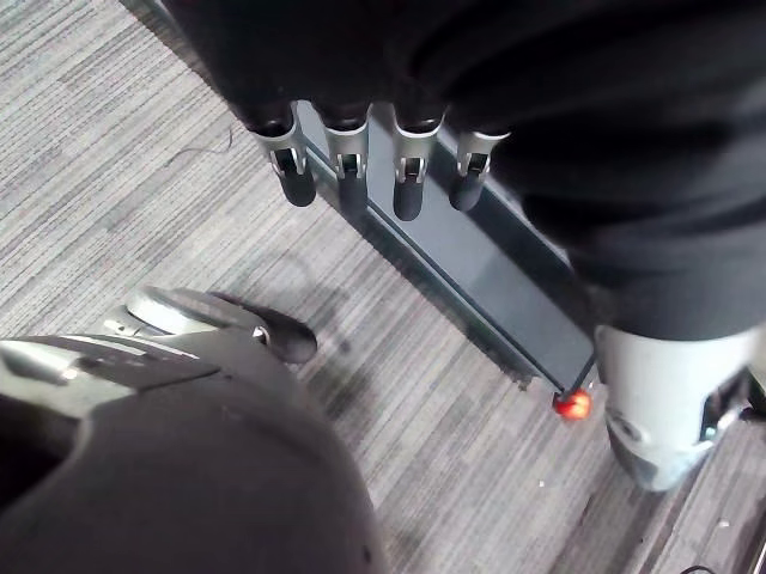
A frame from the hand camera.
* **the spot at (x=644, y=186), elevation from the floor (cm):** 54
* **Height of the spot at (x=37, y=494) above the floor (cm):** 47
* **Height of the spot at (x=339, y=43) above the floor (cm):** 52
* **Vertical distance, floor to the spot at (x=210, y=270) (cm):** 0
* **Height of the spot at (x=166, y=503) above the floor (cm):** 46
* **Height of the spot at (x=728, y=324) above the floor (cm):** 53
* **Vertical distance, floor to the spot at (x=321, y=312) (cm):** 0
